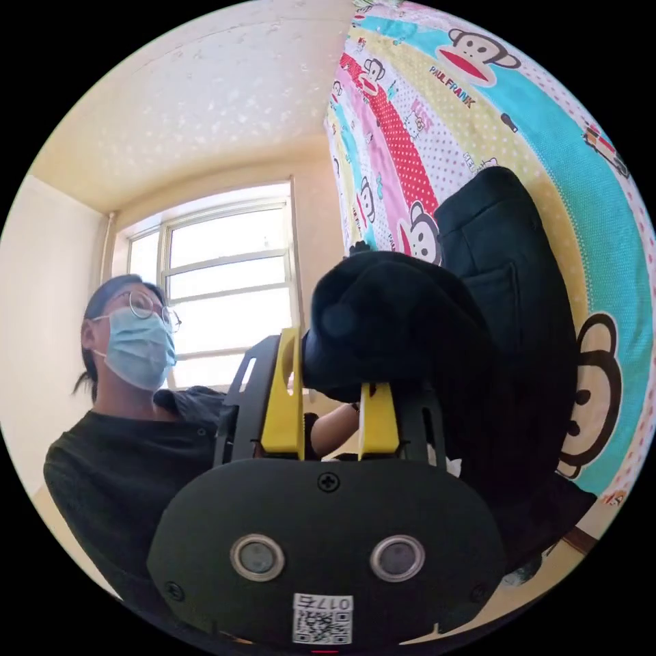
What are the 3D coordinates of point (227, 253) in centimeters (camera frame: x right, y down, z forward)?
(-84.7, -67.3, 138.9)

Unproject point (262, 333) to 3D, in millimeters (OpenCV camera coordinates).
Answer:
(-526, -8, 1475)

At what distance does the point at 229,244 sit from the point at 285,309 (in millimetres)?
749

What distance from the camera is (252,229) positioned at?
140.8 centimetres

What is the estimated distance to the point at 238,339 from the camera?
1.445m

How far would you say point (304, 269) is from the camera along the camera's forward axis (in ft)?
4.091

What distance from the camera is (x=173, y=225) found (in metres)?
1.280

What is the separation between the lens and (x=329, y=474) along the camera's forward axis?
46 mm

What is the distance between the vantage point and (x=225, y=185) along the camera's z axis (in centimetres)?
111.6

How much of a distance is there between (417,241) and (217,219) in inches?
69.04

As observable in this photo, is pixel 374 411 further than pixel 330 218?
No

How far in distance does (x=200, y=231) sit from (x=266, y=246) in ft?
2.197

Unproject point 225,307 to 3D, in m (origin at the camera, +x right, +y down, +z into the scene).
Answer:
(-0.837, -0.217, 1.412)

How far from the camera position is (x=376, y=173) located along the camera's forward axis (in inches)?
16.74

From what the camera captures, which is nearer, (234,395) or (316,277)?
(234,395)

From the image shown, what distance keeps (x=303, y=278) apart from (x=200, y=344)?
102.4 centimetres

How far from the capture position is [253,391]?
0.254ft

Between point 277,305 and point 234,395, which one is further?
point 277,305

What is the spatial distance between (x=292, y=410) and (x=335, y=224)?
1.398m

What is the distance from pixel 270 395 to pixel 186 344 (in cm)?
177.1

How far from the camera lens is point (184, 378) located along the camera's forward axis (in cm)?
135.1
